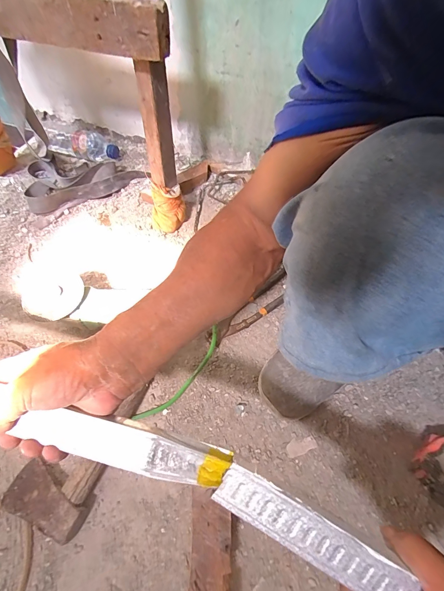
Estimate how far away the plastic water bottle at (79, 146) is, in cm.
80.0
